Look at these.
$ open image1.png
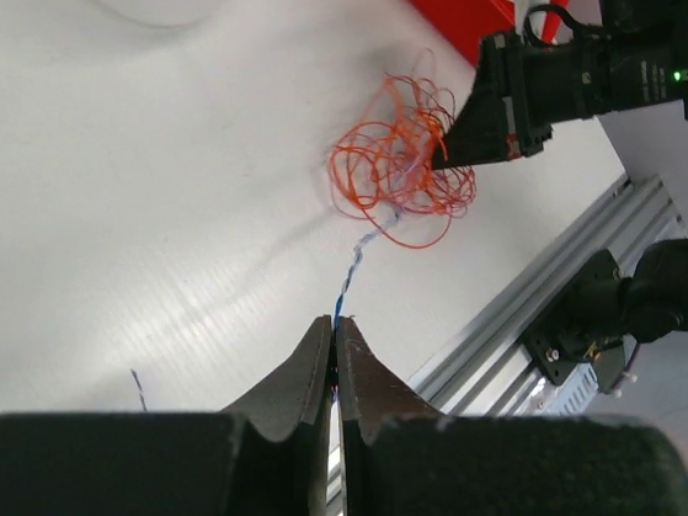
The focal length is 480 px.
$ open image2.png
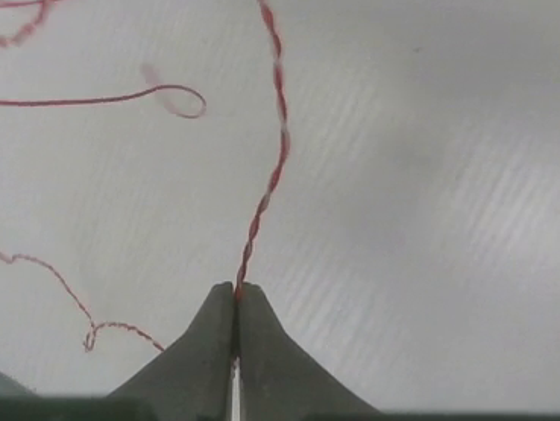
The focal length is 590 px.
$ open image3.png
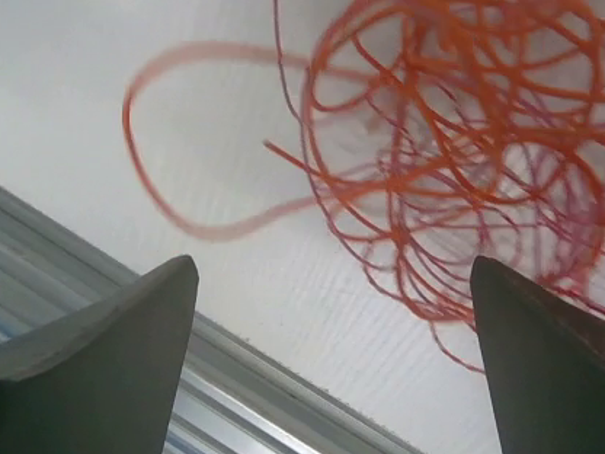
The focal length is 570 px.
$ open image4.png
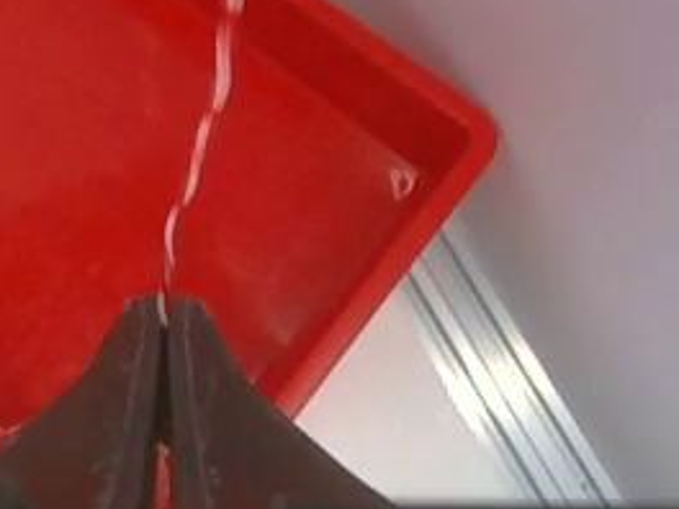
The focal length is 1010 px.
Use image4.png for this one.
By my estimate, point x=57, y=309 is 0.55 m from the camera.
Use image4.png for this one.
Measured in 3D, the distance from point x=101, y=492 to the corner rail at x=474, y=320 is 0.55 m.
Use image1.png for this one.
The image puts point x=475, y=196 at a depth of 0.53 m.
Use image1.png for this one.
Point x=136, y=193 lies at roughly 0.35 m from the camera.
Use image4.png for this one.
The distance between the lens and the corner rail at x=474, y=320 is 0.62 m.
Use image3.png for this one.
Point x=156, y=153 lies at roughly 0.24 m from the camera.
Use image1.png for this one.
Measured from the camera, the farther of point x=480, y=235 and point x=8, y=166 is point x=480, y=235.
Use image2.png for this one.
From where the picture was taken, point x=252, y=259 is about 0.30 m away.
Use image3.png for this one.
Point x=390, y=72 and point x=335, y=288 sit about 0.10 m from each other.
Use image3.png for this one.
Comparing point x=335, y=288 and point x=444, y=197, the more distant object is point x=335, y=288.
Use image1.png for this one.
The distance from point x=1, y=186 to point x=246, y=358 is 0.20 m.
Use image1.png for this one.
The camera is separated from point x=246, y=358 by 0.36 m.
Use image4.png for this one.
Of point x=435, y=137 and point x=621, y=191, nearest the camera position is point x=621, y=191.
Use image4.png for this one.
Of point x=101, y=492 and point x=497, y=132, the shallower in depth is point x=101, y=492.
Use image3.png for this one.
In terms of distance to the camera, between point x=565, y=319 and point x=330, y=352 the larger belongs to point x=330, y=352.
